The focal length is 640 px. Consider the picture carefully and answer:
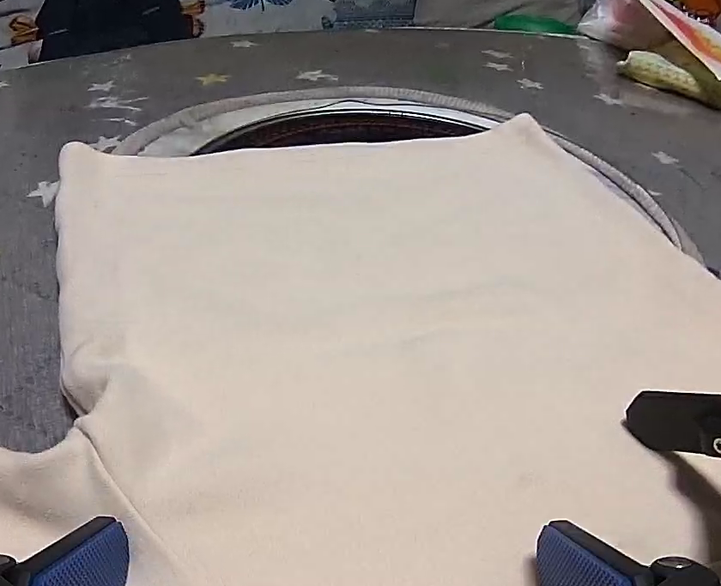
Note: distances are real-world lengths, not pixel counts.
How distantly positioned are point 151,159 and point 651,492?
28.2 centimetres

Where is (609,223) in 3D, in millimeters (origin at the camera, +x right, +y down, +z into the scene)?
(129, -38, 313)

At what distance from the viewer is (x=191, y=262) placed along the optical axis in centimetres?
25.4

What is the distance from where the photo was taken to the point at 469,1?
1861mm

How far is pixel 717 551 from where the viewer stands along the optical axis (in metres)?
0.16

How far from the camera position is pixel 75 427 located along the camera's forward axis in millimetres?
157

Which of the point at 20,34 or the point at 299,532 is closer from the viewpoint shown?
the point at 299,532

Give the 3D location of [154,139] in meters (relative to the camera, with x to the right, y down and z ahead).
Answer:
(-0.121, -0.094, 0.362)

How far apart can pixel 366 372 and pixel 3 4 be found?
170.4 centimetres

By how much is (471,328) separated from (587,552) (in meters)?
0.13

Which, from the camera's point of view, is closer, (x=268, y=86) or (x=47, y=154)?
(x=47, y=154)

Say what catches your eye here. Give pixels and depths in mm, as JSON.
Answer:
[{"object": "cream long-sleeved shirt", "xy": [348, 351], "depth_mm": 218}, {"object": "black bag", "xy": [107, 12], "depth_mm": 1346}]

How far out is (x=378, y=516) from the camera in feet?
0.53

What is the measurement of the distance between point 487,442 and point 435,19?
6.293 feet

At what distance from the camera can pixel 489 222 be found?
0.990 feet

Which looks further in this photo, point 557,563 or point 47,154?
point 47,154

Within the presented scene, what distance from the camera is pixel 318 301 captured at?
240mm

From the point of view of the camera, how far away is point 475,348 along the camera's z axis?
22.6 cm
